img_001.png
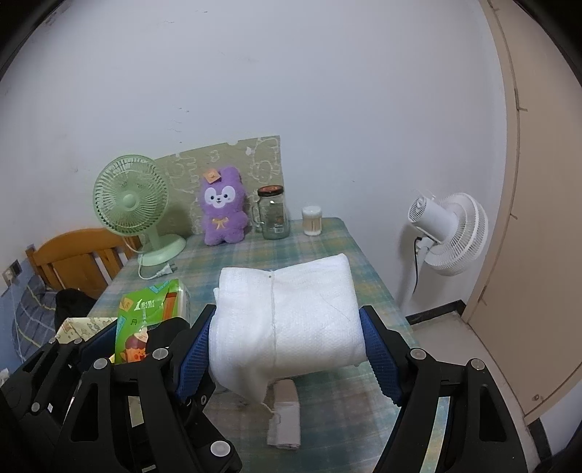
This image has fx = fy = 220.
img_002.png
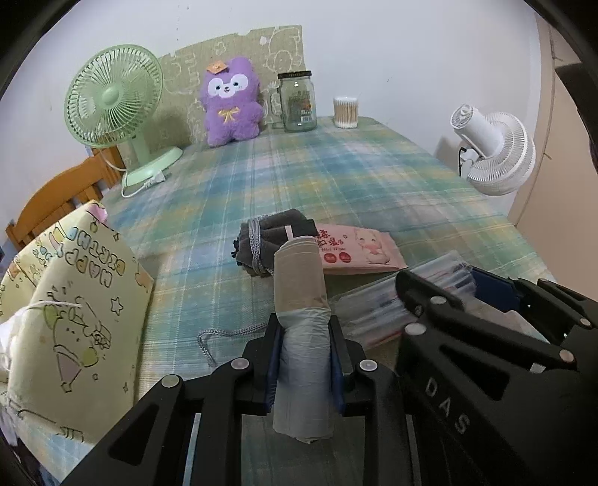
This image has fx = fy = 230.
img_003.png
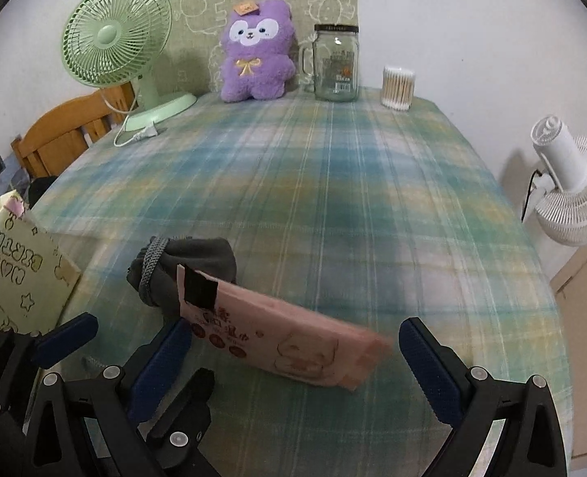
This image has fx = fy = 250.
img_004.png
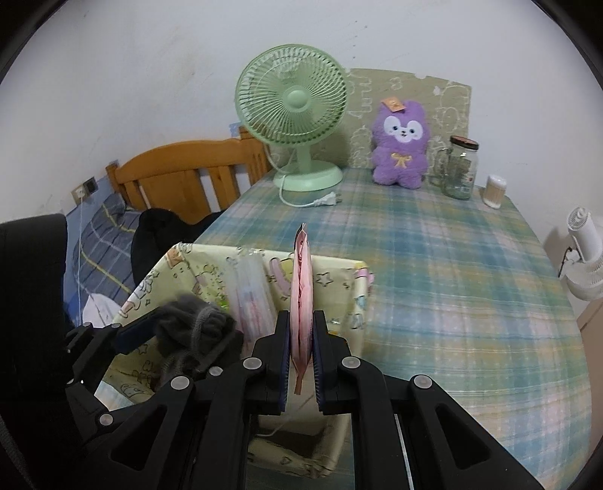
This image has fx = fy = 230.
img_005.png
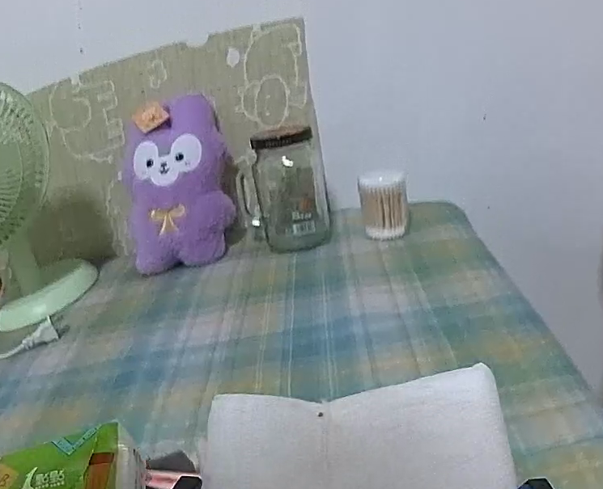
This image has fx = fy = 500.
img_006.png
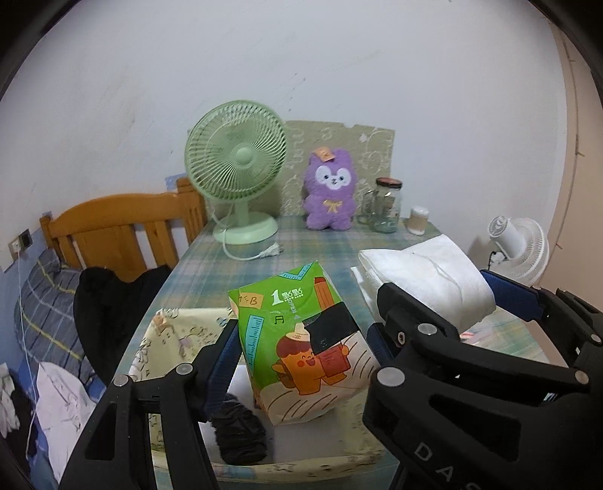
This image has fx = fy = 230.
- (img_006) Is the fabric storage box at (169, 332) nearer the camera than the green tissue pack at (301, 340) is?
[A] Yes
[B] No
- [B] No
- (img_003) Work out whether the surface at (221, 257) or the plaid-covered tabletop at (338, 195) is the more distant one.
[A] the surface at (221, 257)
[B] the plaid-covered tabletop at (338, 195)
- [B] the plaid-covered tabletop at (338, 195)
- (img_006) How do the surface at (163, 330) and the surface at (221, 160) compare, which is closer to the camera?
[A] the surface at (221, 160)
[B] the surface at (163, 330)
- [B] the surface at (163, 330)
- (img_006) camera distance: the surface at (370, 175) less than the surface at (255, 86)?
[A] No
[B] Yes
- [A] No
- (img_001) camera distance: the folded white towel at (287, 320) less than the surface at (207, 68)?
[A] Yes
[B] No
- [A] Yes
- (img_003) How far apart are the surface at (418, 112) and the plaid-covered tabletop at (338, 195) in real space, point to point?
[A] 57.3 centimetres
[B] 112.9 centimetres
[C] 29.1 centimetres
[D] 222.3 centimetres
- [C] 29.1 centimetres
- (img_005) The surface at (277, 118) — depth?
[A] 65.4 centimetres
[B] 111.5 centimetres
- [A] 65.4 centimetres
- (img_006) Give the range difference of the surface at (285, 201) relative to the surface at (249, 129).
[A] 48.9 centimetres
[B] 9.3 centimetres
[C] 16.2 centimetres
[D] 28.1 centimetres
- [D] 28.1 centimetres
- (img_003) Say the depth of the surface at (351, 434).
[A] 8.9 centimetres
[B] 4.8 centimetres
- [A] 8.9 centimetres
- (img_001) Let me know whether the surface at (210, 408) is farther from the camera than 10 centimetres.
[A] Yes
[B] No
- [A] Yes
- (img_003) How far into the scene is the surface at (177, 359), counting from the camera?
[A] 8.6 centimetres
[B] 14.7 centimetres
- [A] 8.6 centimetres
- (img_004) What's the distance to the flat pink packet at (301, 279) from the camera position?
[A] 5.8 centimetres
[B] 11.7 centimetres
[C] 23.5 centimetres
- [B] 11.7 centimetres
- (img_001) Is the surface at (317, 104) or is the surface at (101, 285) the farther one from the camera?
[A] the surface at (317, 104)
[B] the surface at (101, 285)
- [B] the surface at (101, 285)
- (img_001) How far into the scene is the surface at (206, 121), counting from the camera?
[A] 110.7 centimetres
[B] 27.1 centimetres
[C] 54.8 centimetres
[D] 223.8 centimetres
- [C] 54.8 centimetres
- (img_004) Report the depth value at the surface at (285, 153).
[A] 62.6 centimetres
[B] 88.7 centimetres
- [A] 62.6 centimetres
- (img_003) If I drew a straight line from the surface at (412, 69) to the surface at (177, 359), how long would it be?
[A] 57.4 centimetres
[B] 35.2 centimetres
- [A] 57.4 centimetres
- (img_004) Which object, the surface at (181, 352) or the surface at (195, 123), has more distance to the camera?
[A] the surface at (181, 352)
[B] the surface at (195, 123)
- [B] the surface at (195, 123)
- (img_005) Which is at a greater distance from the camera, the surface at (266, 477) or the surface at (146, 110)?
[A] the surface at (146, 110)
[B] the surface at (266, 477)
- [A] the surface at (146, 110)
